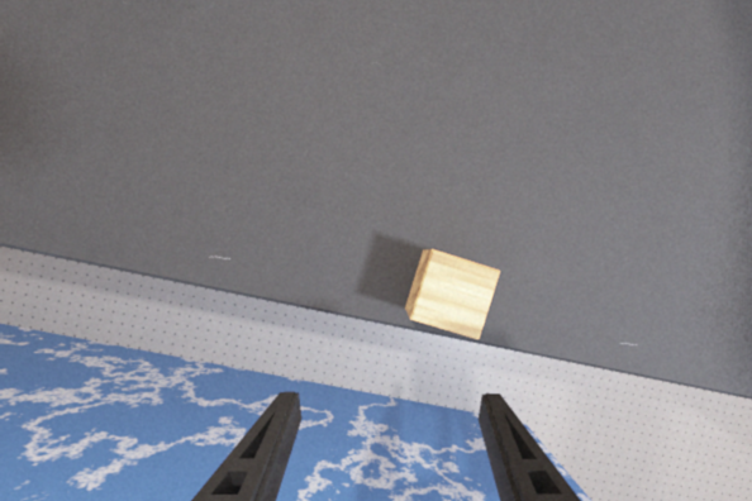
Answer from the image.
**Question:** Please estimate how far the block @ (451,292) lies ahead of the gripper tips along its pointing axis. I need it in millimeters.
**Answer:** Roughly 52 mm.

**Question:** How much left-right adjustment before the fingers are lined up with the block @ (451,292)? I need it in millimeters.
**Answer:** Estimate: 28 mm to the right.

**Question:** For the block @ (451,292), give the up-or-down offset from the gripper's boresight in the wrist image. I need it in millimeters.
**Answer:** You need 16 mm up.

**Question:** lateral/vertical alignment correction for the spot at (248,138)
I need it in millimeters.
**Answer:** About 77 mm to the left and 81 mm up.

